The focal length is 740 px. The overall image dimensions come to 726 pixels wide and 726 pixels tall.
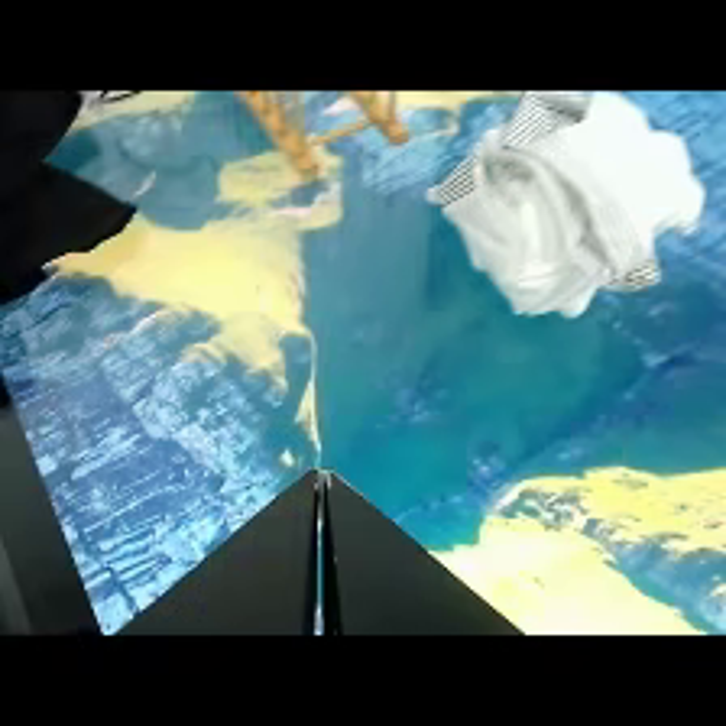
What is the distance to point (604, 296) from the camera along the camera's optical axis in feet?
2.051

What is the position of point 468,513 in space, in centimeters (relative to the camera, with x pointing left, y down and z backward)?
(-11.0, 7.9, -53.1)

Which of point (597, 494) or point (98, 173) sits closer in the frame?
point (597, 494)

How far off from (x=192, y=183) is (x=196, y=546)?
0.394 metres

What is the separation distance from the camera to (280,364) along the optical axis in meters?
0.617

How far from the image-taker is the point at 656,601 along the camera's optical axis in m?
0.486

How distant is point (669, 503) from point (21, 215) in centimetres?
62.6

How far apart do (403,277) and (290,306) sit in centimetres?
10.5

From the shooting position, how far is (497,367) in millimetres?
603

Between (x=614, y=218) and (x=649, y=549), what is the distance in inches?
9.68

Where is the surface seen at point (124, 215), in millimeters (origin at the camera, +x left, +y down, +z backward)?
(186, -184, -728)

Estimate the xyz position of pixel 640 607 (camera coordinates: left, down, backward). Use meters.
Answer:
(-0.211, 0.133, -0.484)

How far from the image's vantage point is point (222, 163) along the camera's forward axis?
0.761 meters

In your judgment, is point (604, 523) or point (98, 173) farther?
point (98, 173)

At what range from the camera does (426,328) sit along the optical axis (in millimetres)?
629

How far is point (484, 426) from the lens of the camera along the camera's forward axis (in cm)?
57.3

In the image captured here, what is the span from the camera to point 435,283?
65.5cm

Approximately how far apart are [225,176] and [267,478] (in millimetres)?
350

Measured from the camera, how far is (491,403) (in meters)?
0.584

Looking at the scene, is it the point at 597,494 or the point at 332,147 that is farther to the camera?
the point at 332,147

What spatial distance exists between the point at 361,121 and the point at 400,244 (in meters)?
0.182
